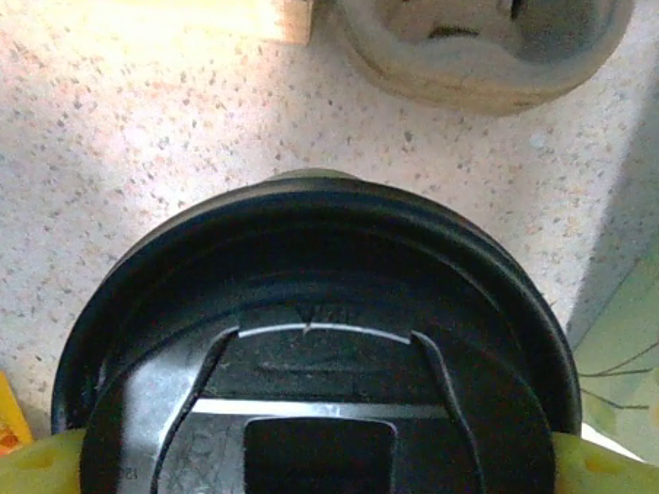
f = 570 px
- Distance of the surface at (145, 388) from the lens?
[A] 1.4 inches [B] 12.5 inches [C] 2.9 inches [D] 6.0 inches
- C
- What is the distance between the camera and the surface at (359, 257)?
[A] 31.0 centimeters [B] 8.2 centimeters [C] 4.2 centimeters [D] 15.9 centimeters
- B
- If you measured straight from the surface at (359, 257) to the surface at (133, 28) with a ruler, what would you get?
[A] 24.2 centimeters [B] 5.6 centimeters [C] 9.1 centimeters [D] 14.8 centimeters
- A
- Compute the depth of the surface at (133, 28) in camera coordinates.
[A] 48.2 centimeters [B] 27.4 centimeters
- B
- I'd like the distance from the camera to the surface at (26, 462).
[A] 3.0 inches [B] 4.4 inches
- A
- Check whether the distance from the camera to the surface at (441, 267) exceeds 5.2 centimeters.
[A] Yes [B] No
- A
